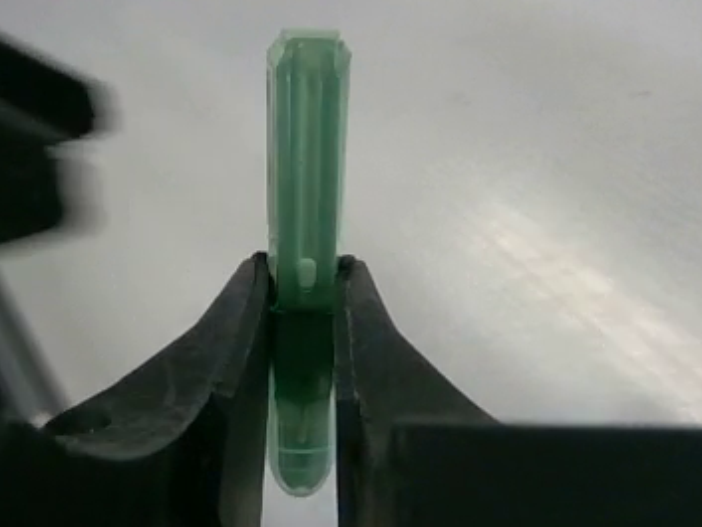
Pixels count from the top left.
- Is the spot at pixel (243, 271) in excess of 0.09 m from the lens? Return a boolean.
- True
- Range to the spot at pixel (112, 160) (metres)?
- The camera is 0.447 m from the spot at pixel (112, 160).
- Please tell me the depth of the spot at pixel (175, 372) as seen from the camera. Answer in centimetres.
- It's roughly 9.3 cm from the lens.
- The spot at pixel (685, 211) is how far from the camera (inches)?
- Somewhere near 11.0 in.
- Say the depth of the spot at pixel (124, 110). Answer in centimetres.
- About 45.6 cm.
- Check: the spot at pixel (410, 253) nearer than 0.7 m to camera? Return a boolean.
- True
